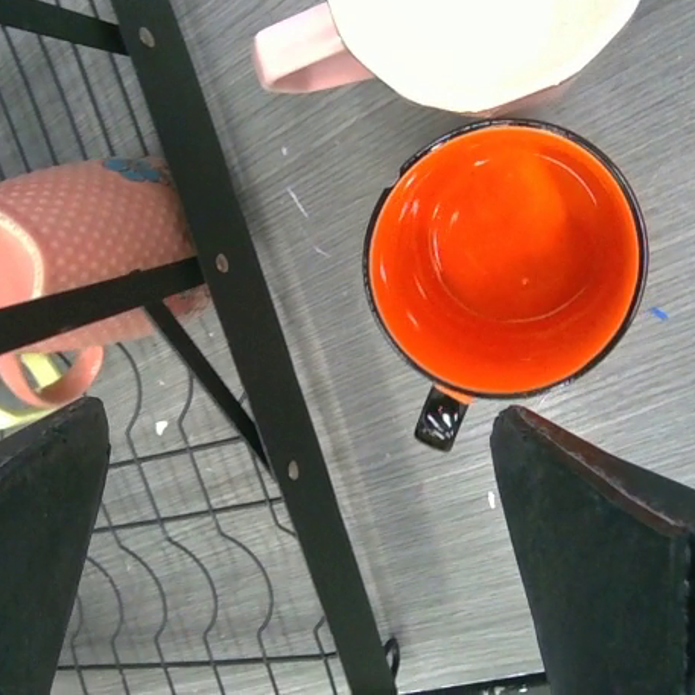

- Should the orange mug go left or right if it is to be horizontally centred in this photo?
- left
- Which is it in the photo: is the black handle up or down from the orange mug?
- down
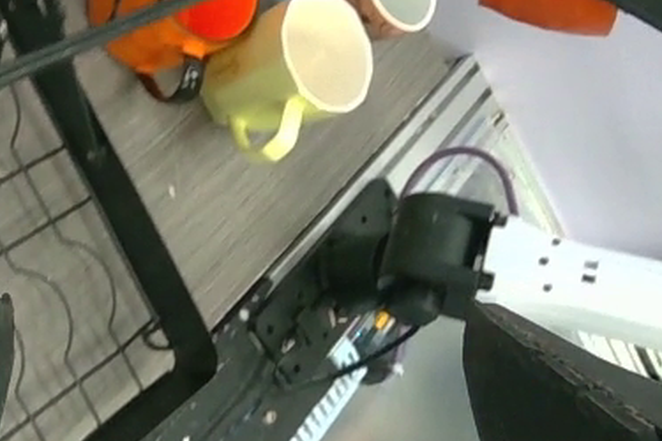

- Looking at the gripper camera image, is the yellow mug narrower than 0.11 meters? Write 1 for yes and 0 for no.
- 1
